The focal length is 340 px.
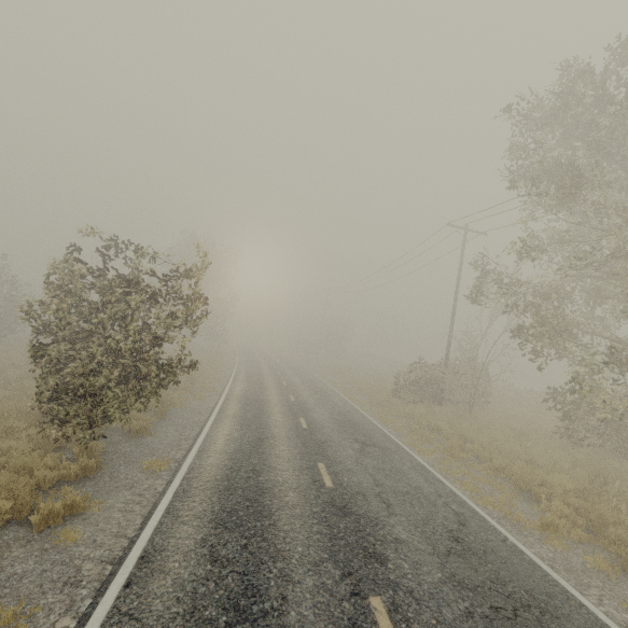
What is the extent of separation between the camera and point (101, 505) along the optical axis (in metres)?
6.96

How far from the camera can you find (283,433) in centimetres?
1232

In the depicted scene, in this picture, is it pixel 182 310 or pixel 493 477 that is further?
pixel 493 477

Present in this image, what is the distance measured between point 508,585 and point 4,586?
7.58 meters

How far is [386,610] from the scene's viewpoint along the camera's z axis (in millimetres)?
4748

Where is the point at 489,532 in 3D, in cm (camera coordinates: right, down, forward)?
(374, 469, 735)

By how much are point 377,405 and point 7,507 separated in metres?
18.0

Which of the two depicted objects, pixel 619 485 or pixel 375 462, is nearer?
pixel 375 462

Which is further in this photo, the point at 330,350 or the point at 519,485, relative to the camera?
the point at 330,350

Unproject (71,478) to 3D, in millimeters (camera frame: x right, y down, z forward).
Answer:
(-5498, 3760, 7766)

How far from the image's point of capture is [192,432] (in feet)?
39.5

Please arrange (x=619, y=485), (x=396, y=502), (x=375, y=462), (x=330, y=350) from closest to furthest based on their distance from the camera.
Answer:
(x=396, y=502)
(x=375, y=462)
(x=619, y=485)
(x=330, y=350)

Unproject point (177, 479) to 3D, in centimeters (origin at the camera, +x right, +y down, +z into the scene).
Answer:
(-324, 395, 811)

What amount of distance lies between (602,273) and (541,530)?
10.1m

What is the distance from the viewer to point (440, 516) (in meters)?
7.70

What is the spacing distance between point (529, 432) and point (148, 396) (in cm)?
1852

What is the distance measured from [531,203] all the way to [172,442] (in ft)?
44.6

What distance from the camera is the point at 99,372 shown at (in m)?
8.61

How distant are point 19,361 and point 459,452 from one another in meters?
23.7

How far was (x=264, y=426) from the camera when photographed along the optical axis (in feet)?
42.7

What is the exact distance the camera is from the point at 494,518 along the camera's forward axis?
830cm

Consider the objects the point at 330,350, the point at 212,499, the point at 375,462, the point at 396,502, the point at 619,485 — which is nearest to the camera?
the point at 212,499

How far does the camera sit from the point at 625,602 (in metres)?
5.93
